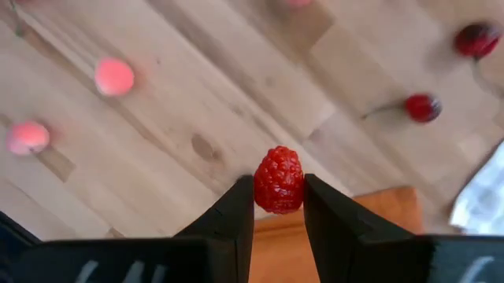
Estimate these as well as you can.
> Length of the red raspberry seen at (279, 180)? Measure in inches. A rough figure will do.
Approximately 1in
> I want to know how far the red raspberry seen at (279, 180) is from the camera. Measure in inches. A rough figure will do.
Approximately 4in
